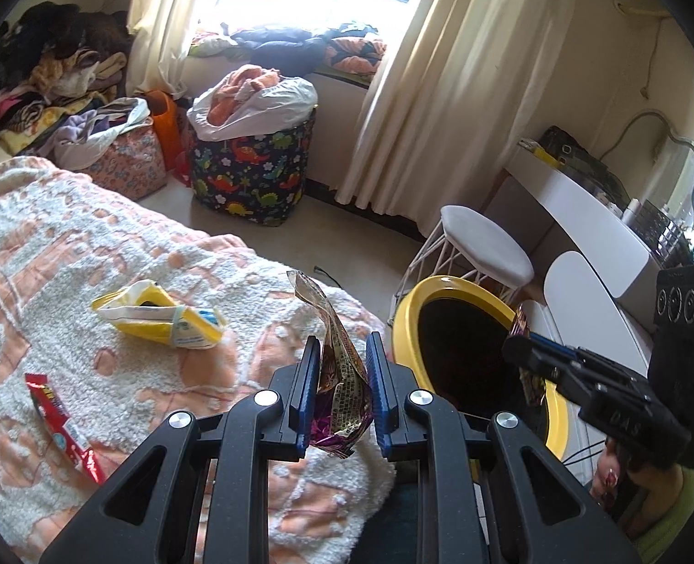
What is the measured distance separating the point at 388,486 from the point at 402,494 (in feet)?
0.095

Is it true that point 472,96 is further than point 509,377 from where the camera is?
Yes

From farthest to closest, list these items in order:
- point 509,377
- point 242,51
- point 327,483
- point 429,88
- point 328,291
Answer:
1. point 242,51
2. point 429,88
3. point 509,377
4. point 328,291
5. point 327,483

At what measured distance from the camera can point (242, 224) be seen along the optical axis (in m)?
1.112

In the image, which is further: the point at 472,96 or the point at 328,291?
the point at 472,96

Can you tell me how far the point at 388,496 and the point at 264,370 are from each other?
0.171 meters

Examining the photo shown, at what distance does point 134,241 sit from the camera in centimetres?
23.4

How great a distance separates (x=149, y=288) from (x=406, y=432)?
8.71 inches

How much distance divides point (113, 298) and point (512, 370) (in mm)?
476

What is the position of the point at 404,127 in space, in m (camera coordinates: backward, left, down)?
(-1.023, -0.243, -0.636)

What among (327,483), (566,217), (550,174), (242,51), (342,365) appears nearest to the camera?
(342,365)

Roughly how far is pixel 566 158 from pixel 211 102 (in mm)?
1438

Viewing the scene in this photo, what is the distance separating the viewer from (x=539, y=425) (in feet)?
0.866

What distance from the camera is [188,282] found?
0.774 ft

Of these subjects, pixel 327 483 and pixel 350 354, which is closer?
pixel 350 354

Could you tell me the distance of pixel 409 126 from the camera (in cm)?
101.0

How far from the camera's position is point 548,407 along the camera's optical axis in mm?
271

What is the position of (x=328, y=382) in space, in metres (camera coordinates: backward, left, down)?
(-0.105, 0.007, 0.039)

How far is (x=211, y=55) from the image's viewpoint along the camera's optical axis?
0.987 metres

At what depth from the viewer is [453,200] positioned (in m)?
1.177

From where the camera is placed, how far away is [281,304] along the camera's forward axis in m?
0.263

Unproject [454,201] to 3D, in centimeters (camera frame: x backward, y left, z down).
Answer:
(-118.2, -49.2, -36.5)

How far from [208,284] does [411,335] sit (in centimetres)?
19.0
